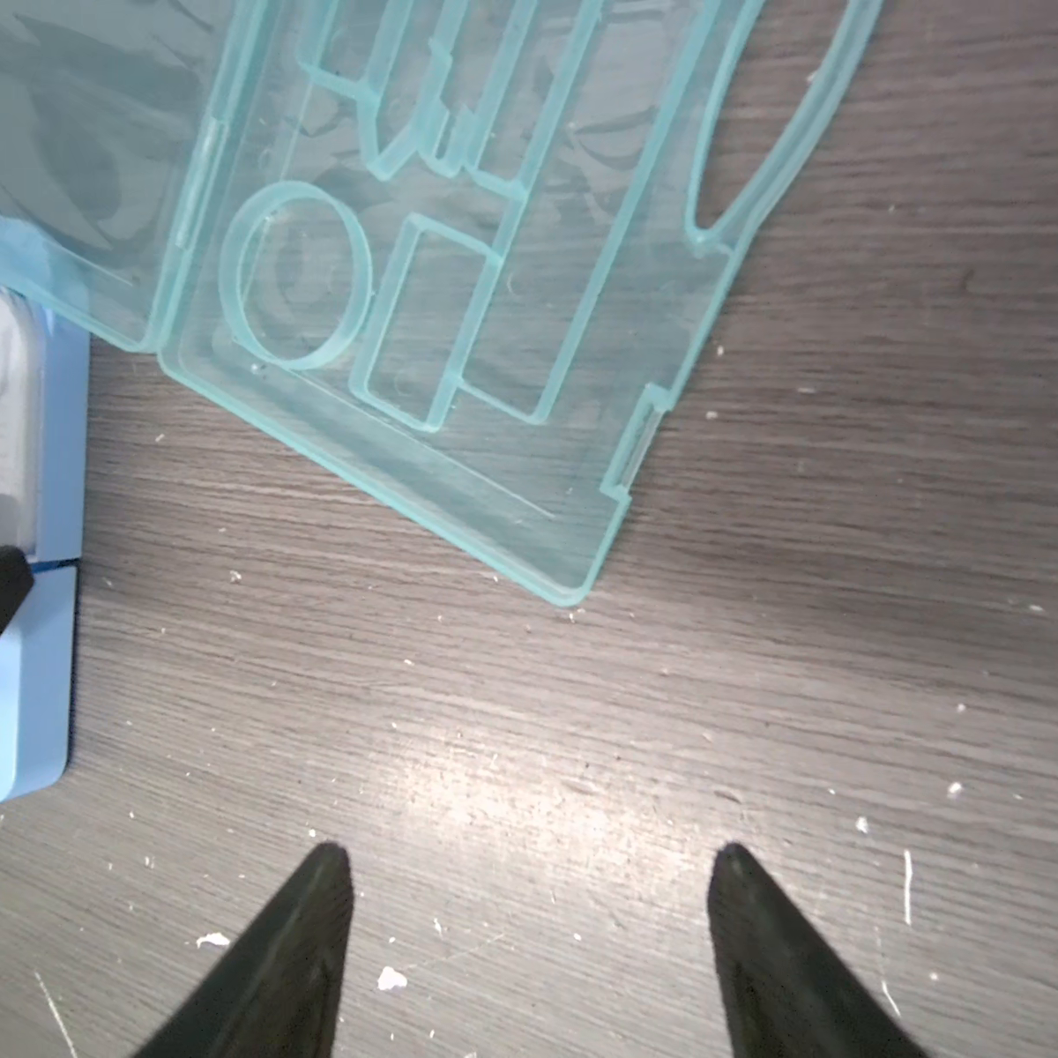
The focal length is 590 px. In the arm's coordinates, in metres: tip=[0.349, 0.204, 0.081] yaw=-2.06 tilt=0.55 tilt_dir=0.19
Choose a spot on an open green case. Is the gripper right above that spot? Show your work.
Open green case: pixel (508, 477)
Going straight down, the gripper lands at: (642, 726)
Gap right in the image ≈ -0.037 m
Gap up in the image ≈ 0.062 m
Image right, in the arm's axes = (cos(yaw), sin(yaw)) = (cos(-2.06), sin(-2.06)) = (-0.470, -0.883)
Image up, in the arm's axes = (-sin(yaw), cos(yaw)) = (0.883, -0.470)
Move = gap right · image right + gap up · image up = -0.037 · (-0.470, -0.883) + 0.062 · (0.883, -0.470) = (0.072, 0.004) m
New position = tip + move = (0.349, 0.204) + (0.072, 0.004) = (0.421, 0.208) m
Length of the move = √(0.072² + 0.004²) = 0.072 m
Lined up (within 0.02 m)? 0.072 ≥ 0.02, so no
